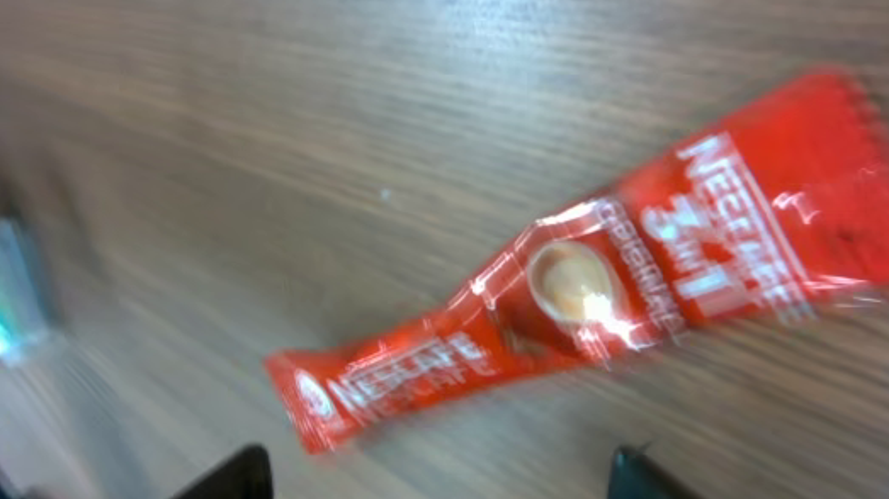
the thin red foil sachet ahead of fingertips along the gripper's axis: 1.5 cm
Image-frame vertical shift to point the jaws at the thin red foil sachet: Up
lateral correction for the thin red foil sachet: Right
